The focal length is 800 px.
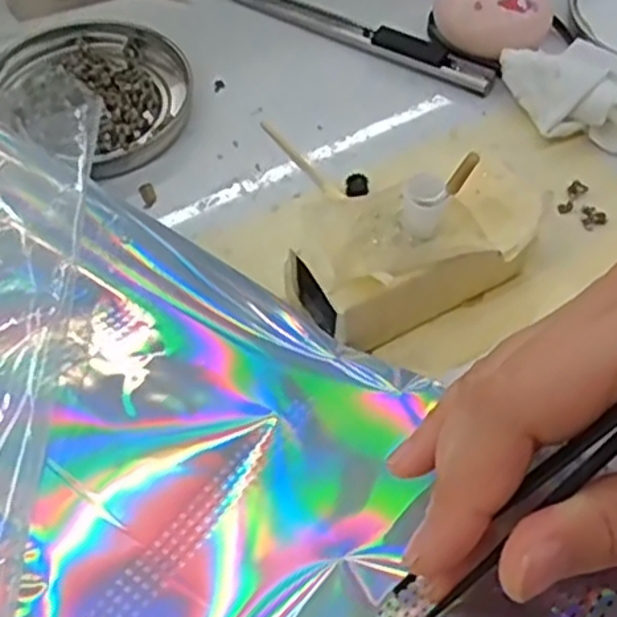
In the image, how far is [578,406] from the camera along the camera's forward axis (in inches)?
6.31

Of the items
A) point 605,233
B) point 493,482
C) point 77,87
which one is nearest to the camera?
point 493,482

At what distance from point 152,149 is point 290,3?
10.1cm

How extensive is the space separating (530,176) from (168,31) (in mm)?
167

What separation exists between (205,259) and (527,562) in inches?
6.04

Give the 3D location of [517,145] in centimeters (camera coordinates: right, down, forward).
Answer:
(8.3, -6.4, 31.6)

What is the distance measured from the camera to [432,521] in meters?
0.171

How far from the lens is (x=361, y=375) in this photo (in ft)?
0.821

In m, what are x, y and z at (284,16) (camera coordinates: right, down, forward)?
(-0.010, -0.127, 0.358)

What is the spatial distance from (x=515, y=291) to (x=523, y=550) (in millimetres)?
137

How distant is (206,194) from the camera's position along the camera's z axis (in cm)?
30.4

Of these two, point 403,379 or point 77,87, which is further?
point 77,87

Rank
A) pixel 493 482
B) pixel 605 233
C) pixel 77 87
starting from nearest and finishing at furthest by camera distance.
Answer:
1. pixel 493 482
2. pixel 605 233
3. pixel 77 87

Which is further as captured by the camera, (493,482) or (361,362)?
(361,362)

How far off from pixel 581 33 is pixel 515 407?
0.240 m

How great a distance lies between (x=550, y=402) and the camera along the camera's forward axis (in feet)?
0.529

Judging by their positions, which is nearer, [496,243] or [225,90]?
[496,243]

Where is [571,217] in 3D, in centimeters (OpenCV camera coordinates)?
(9.9, -3.4, 29.6)

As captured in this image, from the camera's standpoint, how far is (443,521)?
0.170 m

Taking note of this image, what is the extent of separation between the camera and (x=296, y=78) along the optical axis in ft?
1.111

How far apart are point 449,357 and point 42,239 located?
136mm

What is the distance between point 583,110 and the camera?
1.018ft

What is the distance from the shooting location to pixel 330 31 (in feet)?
1.151
